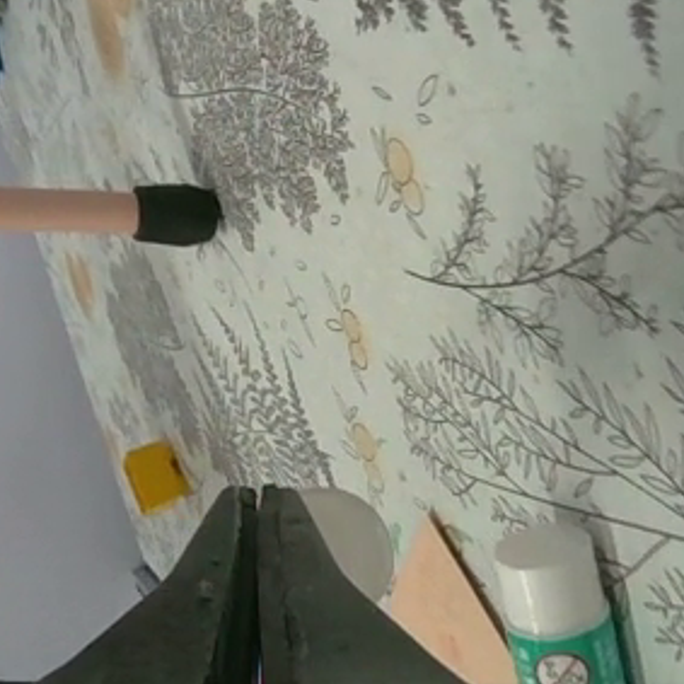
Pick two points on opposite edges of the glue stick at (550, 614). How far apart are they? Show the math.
True span ≈ 1.8 cm
Opposite edges: (506, 626), (607, 601)
Span in pixels = sqrt((607 - 506)^2 + (626 - 601)^2) = 104 px
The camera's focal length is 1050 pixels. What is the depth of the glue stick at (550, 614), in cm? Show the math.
Distance = focal length * true span / span in pixels = 1050 * 1.8 / 104 = 18.2 cm
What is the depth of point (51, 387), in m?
0.87
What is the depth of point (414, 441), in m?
0.25
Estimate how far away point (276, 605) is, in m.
0.10
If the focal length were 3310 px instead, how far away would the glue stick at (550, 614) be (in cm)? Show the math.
Distance = focal length * true span / span in pixels = 3310 * 1.8 / 104 = 57.3 cm
